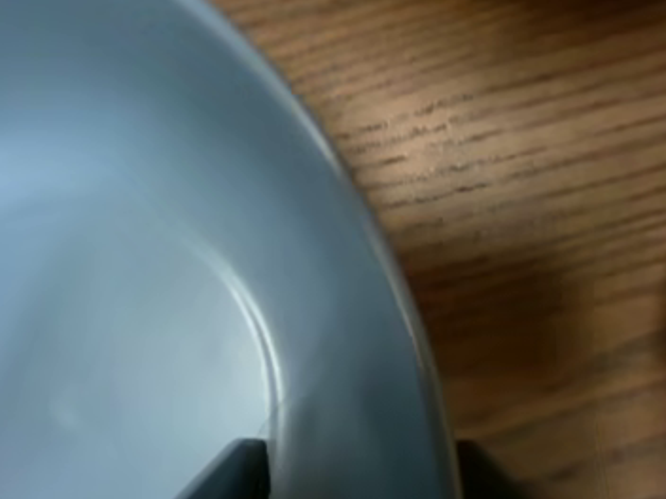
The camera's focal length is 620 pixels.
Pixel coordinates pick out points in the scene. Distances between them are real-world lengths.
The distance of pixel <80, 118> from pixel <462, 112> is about 76mm.
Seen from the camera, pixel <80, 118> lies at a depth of 118mm.
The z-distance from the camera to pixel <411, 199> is 128mm.
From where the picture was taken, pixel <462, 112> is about 127mm away.
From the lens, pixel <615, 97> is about 121mm away.
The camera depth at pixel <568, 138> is 123mm.
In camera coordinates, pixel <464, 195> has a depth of 127mm.
